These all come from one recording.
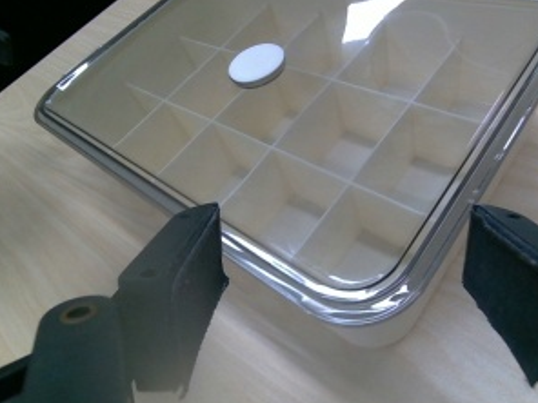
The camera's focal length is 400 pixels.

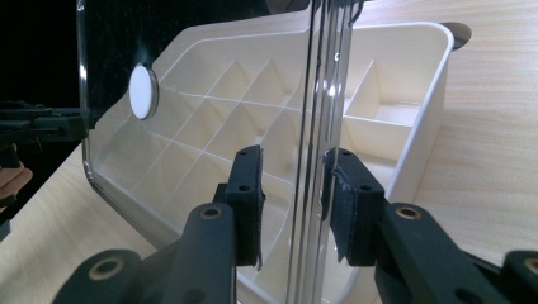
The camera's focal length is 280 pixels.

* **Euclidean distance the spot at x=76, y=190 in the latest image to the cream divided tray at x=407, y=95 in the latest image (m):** 0.483
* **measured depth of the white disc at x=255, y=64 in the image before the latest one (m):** 0.233
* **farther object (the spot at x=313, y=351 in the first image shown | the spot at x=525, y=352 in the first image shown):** spot at x=313, y=351 in the first image shown
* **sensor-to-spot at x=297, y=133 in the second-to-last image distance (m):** 0.246
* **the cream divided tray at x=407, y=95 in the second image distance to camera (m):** 0.236
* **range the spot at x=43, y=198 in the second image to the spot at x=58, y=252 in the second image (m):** 0.171
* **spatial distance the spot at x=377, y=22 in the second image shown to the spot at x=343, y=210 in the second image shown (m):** 0.319
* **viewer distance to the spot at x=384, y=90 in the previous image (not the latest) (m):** 0.292
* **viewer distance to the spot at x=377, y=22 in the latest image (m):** 0.327
